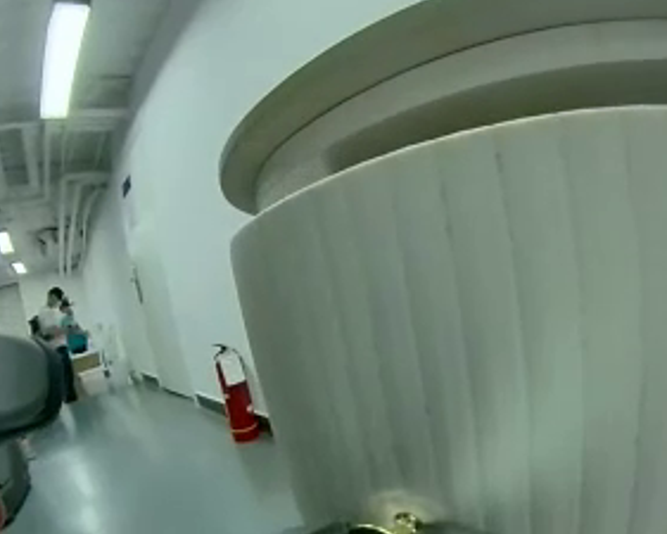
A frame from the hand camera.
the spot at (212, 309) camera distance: 194.4 cm.
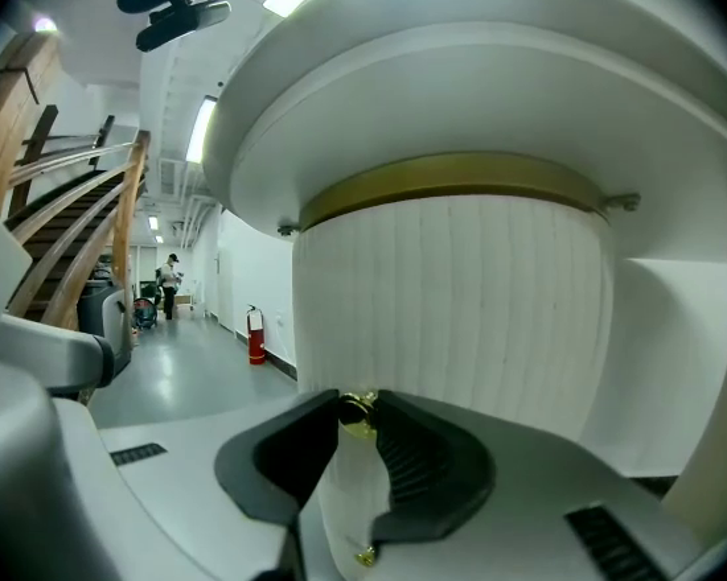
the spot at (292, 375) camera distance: 132.3 cm.
